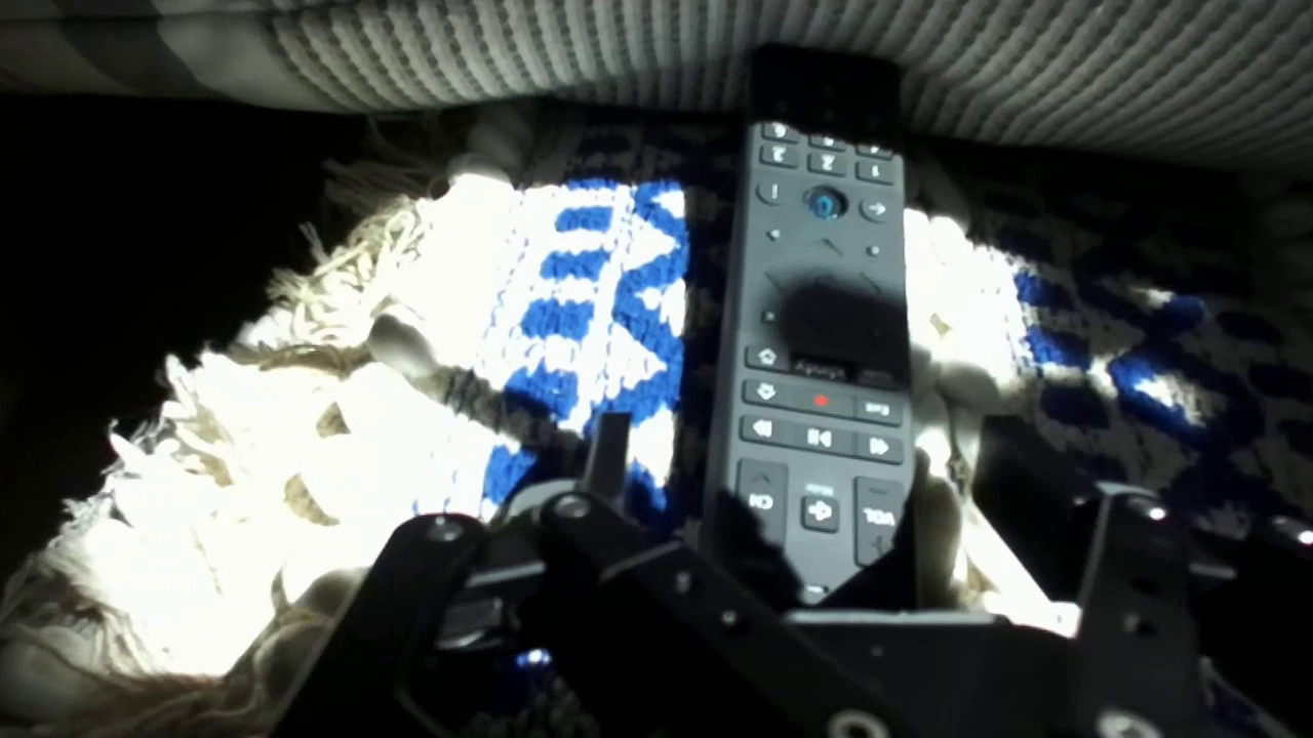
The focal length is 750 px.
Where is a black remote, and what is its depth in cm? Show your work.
Location: (813, 452)
Endpoints: (723, 318), (908, 337)
Span in pixels = √((908 - 723)² + (337 - 318)²) = 186 px
Real span ≈ 4.3 cm
Distance from the camera = focal length · real span / span in pixels = 750 · 4.3 / 186 = 17.3 cm
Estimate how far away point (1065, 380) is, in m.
0.201
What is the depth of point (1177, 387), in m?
0.205
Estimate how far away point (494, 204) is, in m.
0.224
